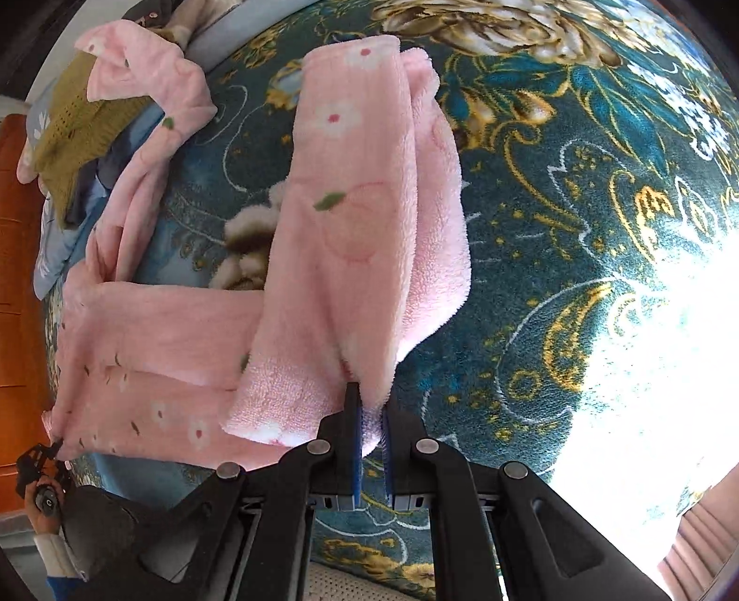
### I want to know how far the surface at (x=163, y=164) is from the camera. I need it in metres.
Close to 0.213 metres.

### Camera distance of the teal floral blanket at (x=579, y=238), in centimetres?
Around 12.6 centimetres.

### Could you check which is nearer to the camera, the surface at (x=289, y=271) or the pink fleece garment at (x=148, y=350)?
The surface at (x=289, y=271), by the look of it.

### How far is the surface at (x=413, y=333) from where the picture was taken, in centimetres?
Roughly 13.6 centimetres.

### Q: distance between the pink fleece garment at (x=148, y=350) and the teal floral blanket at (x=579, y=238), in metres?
Estimated: 0.310 metres.

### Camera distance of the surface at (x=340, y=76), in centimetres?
Its depth is about 14.3 centimetres.

